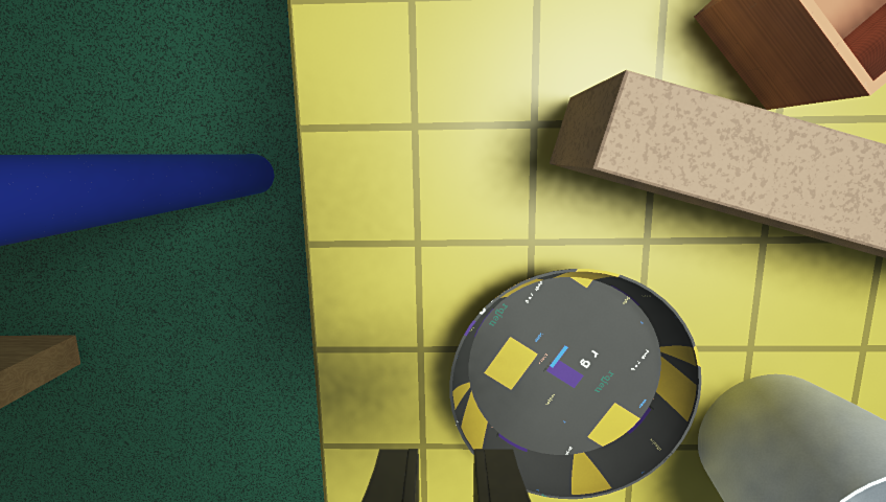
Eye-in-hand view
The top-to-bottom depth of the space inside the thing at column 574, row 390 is 0.021 m.
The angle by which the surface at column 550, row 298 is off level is 0 deg.
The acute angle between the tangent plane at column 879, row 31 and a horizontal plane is 90 deg.
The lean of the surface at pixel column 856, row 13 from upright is 90 deg.
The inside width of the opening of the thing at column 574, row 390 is 0.112 m.
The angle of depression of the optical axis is 78 deg.
